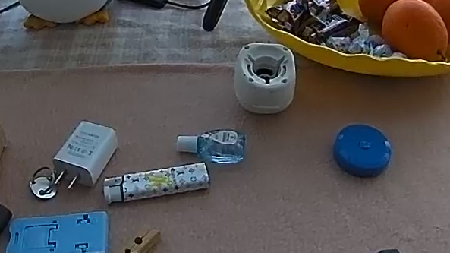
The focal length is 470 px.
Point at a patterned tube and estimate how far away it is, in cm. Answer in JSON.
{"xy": [156, 181], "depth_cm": 36.1}
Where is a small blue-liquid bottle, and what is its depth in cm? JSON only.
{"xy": [214, 146], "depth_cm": 37.6}
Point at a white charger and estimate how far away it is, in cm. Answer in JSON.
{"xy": [86, 152], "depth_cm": 37.0}
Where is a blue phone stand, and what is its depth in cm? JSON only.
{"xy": [58, 234], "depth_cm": 33.6}
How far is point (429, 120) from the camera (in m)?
0.40
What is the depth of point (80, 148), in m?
0.37
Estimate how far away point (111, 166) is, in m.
0.39
